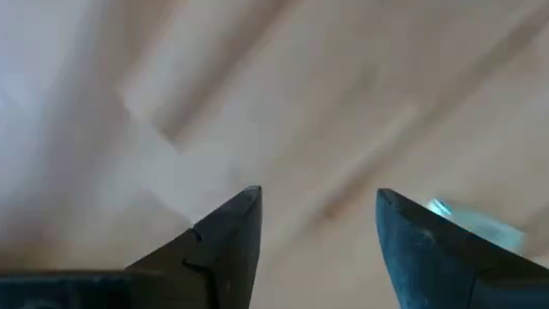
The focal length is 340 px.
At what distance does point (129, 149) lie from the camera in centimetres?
22.1

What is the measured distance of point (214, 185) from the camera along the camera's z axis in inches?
8.67

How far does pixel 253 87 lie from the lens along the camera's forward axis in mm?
192

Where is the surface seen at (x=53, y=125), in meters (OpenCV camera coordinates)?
(-0.142, -0.019, 0.224)

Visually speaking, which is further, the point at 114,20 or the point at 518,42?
the point at 114,20

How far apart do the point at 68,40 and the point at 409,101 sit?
0.199 m

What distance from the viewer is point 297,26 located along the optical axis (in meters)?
0.176

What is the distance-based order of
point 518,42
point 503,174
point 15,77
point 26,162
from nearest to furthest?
point 518,42 < point 503,174 < point 15,77 < point 26,162

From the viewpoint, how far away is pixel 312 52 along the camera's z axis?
17.9cm

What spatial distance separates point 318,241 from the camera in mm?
223

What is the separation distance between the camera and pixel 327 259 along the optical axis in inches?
8.93

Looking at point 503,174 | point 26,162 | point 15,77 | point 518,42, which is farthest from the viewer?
point 26,162

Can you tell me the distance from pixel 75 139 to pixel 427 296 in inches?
8.92

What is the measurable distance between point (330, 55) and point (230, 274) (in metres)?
0.138

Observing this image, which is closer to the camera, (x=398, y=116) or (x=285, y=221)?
(x=398, y=116)

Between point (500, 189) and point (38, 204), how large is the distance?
12.14 inches

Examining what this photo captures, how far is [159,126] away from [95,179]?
0.213 feet

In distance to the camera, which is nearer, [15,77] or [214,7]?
[214,7]

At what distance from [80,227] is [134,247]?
0.042 metres

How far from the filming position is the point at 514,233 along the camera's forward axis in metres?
0.197

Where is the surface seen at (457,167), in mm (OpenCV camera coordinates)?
(106, 8, 189)

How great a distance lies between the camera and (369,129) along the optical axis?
7.46 inches

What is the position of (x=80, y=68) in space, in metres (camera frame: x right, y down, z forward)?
(-0.116, -0.052, 0.206)
